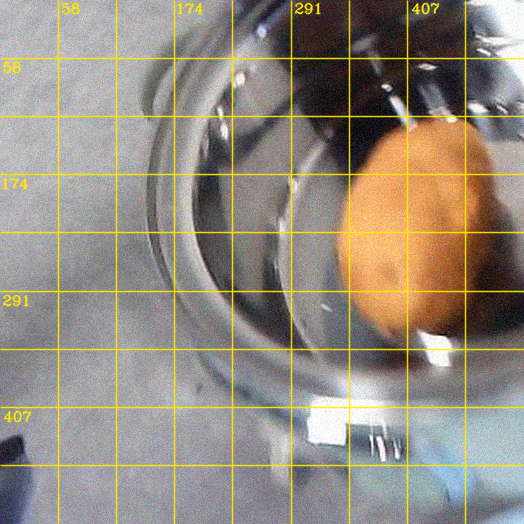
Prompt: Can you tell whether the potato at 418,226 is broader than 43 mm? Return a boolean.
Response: true

